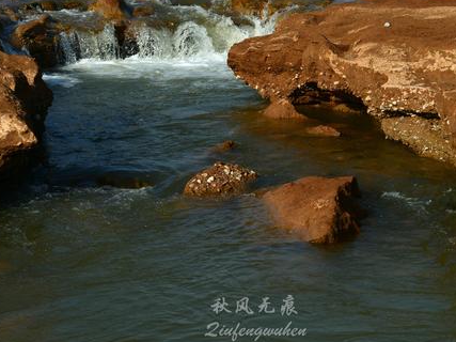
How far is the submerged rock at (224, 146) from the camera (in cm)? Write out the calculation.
Edge pixels: (212, 149), (236, 143)
Real size ≈ 33.8 cm
Apparent size = √((236 − 212)² + (149 − 143)²) = 25 px
Focal length ≈ 810 px
Distance = focal length × real size ÷ apparent size = 810 × 33.8 ÷ 25 = 1095.1 cm
